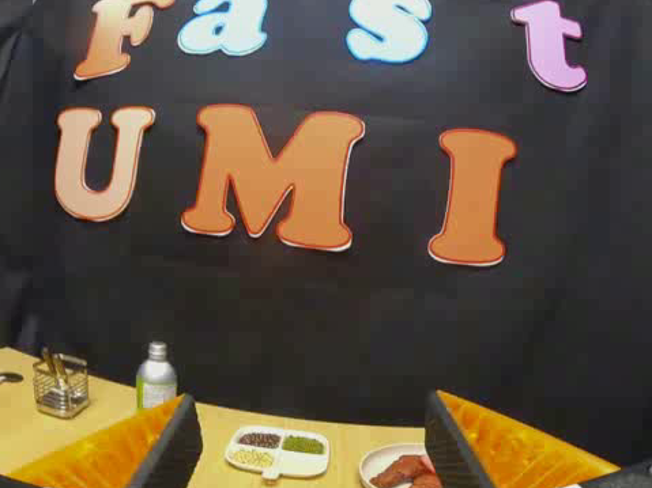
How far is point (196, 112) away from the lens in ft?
3.238

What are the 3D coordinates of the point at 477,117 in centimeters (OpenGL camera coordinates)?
(33.5, 31.6, -90.8)

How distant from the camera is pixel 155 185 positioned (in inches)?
39.09

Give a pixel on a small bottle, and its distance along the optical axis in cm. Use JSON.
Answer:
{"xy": [155, 377], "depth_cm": 61.8}

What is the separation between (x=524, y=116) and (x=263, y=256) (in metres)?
0.683

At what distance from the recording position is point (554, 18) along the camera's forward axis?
35.10 inches

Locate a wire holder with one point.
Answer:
[61, 385]

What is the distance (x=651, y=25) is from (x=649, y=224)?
2.067 ft

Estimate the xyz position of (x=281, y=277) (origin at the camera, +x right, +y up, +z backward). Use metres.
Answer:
(-0.095, -0.084, -0.943)

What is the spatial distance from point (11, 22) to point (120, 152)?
2.626 feet

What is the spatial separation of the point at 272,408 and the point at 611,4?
1463 mm

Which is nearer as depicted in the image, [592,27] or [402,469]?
[402,469]

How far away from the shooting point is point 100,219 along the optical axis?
39.91 inches

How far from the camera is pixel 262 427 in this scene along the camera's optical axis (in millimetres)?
727

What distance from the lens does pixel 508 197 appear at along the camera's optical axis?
2.932 feet

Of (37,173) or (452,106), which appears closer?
(452,106)

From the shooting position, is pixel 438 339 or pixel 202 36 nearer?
pixel 438 339

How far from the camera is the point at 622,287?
2.712ft

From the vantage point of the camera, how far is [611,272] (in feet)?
2.742
